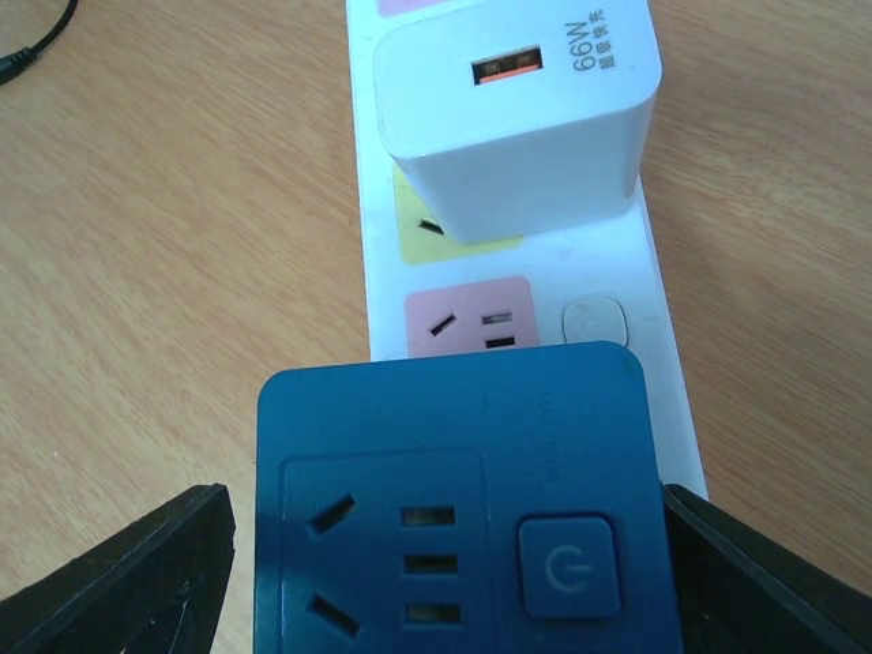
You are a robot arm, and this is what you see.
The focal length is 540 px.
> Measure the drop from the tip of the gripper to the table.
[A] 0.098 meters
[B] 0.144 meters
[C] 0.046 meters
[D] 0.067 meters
D
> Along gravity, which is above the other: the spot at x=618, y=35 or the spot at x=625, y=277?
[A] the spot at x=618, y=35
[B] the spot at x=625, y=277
A
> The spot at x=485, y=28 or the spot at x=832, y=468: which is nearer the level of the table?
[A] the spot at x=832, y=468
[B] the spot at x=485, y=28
A
